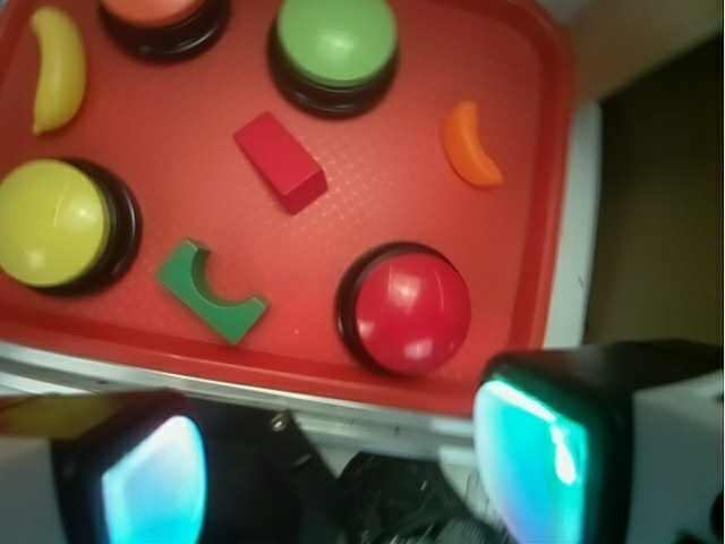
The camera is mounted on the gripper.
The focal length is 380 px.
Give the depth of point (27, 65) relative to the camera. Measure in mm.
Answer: 230 millimeters
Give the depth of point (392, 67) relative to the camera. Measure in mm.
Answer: 244 millimeters
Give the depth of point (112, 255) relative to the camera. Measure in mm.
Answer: 220 millimeters
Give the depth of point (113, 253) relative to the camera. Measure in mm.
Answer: 221 millimeters
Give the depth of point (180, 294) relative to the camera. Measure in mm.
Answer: 222 millimeters
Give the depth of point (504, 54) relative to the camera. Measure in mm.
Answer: 269 millimeters
